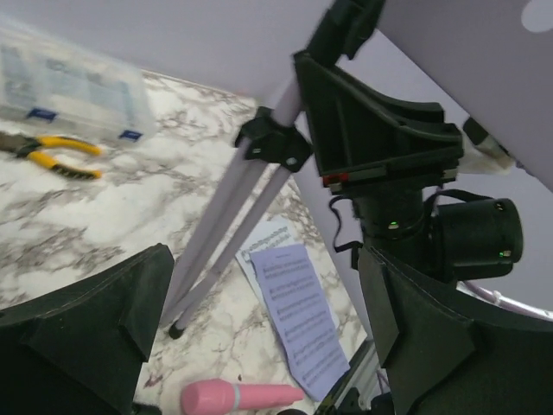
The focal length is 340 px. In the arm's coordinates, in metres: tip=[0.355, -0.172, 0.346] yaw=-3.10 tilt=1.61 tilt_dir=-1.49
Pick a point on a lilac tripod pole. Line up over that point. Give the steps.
Lilac tripod pole: at (243, 173)
Spot straight below the gripper: (18, 396)
Error right in the picture ~ 0.025 m
Error up in the picture ~ 0.119 m
Picture right, in the arm's axes = (cos(yaw), sin(yaw)) = (cos(-3.10), sin(-3.10)) = (-0.999, -0.042)
Picture up, in the arm's axes = (-sin(yaw), cos(yaw)) = (0.042, -0.999)
Move = error right * picture right + error up * picture up = 0.025 * (-0.999, -0.042) + 0.119 * (0.042, -0.999) = (-0.020, -0.120) m
New position = tip + move = (0.355, -0.172) + (-0.020, -0.120) = (0.335, -0.292) m
Distance to move = sqrt((-0.020)**2 + (-0.120)**2) = 0.122 m
Lined up before the move (within 0.02 m)? 0.122 >= 0.02, so no
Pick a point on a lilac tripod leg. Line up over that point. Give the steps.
Lilac tripod leg: at (199, 293)
Spot straight below the gripper: (18, 396)
Error right in the picture ~ 0.102 m
Error up in the picture ~ 0.105 m
Picture right, in the arm's axes = (cos(yaw), sin(yaw)) = (cos(-3.10), sin(-3.10)) = (-0.999, -0.042)
Picture up, in the arm's axes = (-sin(yaw), cos(yaw)) = (0.042, -0.999)
Move = error right * picture right + error up * picture up = 0.102 * (-0.999, -0.042) + 0.105 * (0.042, -0.999) = (-0.097, -0.109) m
New position = tip + move = (0.355, -0.172) + (-0.097, -0.109) = (0.258, -0.281) m
Distance to move = sqrt((-0.097)**2 + (-0.109)**2) = 0.146 m
Lined up before the move (within 0.02 m)? 0.146 >= 0.02, so no
